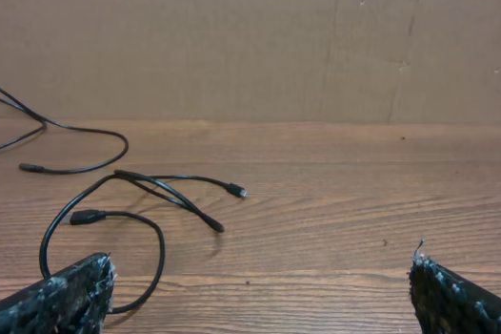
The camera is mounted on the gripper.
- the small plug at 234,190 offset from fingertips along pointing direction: 11.0 in
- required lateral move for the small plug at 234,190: left
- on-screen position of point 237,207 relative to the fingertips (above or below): above
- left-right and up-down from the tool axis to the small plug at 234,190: 1.6 in left; 5.5 in down
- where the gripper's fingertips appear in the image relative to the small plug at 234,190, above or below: below
